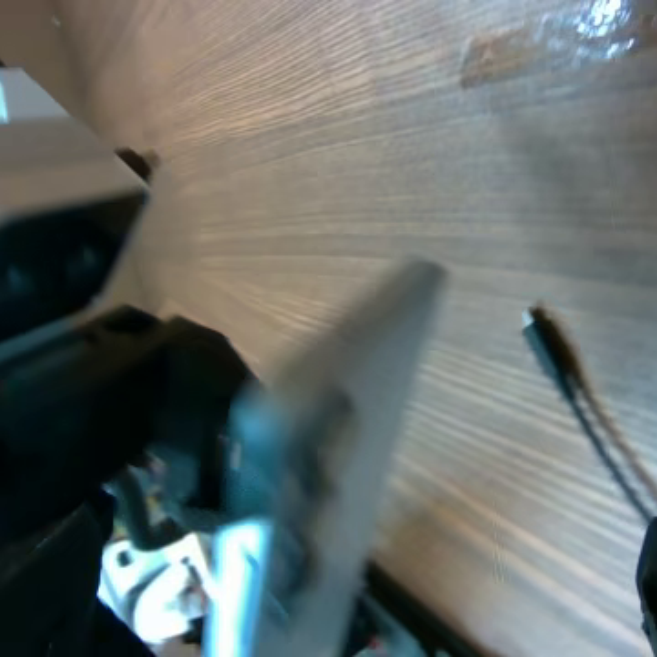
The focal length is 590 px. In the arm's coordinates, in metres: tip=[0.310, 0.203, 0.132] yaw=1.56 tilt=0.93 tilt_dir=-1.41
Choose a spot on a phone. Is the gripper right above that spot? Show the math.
Phone: at (342, 429)
Going straight down, the gripper lands at: (369, 544)
Error right in the picture ≈ -0.014 m
Error up in the picture ≈ 0.012 m
Picture right, in the arm's axes = (cos(yaw), sin(yaw)) = (cos(1.56), sin(1.56)) = (0.011, 1.000)
Picture up, in the arm's axes = (-sin(yaw), cos(yaw)) = (-1.000, 0.011)
Move = error right * picture right + error up * picture up = -0.014 * (0.011, 1.000) + 0.012 * (-1.000, 0.011) = (-0.012, -0.014) m
Target = tip + move = (0.310, 0.203) + (-0.012, -0.014) = (0.298, 0.189) m
Length of the move = sqrt((-0.012)^2 + (-0.014)^2) = 0.018 m
Lined up (within 0.02 m)? 0.018 < 0.02, so yes
